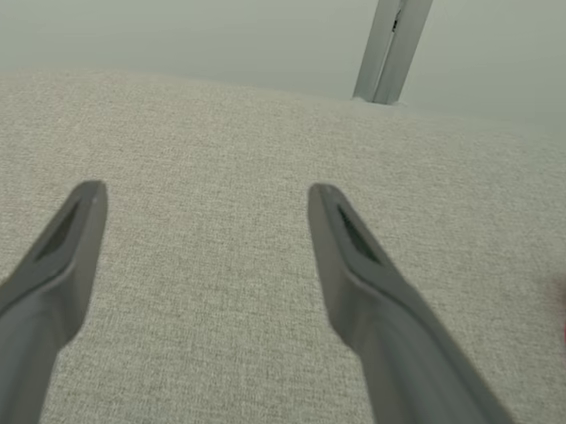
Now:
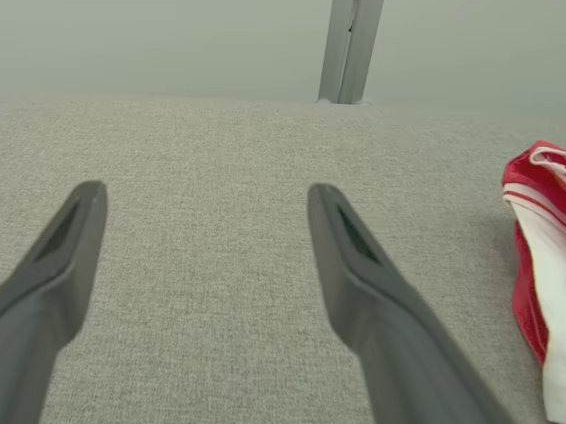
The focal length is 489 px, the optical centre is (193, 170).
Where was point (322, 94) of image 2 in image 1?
[357, 91]
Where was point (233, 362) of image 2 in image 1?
[269, 367]
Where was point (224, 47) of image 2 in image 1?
[262, 35]
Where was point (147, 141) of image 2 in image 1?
[184, 125]
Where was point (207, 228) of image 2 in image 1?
[245, 222]
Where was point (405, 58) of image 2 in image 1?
[448, 63]
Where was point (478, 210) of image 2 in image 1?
[530, 230]
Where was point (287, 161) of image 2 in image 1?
[330, 159]
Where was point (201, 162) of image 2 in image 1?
[240, 152]
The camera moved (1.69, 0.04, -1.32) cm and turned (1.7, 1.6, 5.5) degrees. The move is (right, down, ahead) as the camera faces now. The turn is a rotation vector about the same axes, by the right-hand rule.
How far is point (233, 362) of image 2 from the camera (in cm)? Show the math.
Same point in image 1: (269, 367)
Lens distortion: small
With the camera's turn undone = (269, 367) rotated by (-1.7, -1.6, -5.5) degrees = (275, 375)
Parallax in x = 275 − 233 = 42 px
Pixels from centre = 275 − 193 = 82 px
Depth = (focal length × move right − pixels from centre × move ahead) ÷ parallax = (489 × 1.69 − 82 × (-1.32)) ÷ 42 = (826.41 − (-108.24)) ÷ 42 = 934.65 ÷ 42 = 22.3 cm
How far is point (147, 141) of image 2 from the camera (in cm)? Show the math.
Same point in image 1: (184, 125)
Lens distortion: small
With the camera's turn undone = (184, 125) rotated by (-1.7, -1.6, -5.5) degrees = (167, 141)
Parallax in x = 167 − 147 = 20 px
Pixels from centre = 167 − 193 = -26 px
Depth = (focal length × move right − pixels from centre × move ahead) ÷ parallax = (489 × 1.69 − (-26) × (-1.32)) ÷ 20 = (826.41 − 34.32) ÷ 20 = 792.09 ÷ 20 = 39.6 cm
